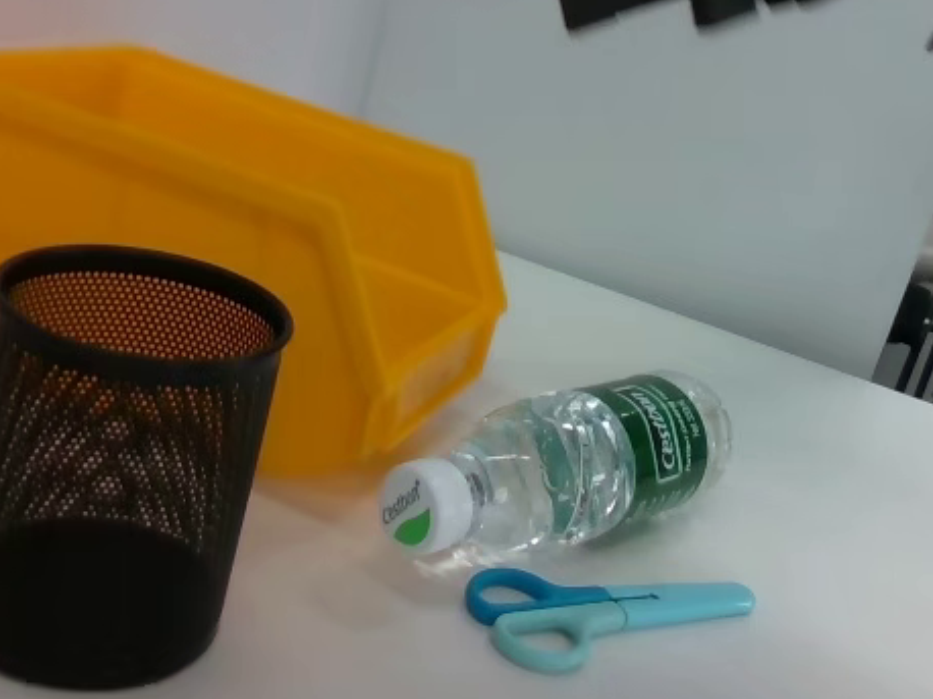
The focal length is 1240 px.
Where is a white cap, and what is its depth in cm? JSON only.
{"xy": [428, 512], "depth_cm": 42.4}
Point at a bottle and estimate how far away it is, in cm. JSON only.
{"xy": [559, 467], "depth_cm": 46.6}
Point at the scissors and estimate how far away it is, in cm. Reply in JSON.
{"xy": [577, 614], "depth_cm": 44.3}
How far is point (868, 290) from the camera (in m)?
0.843
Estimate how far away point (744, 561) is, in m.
0.531
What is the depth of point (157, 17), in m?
0.626
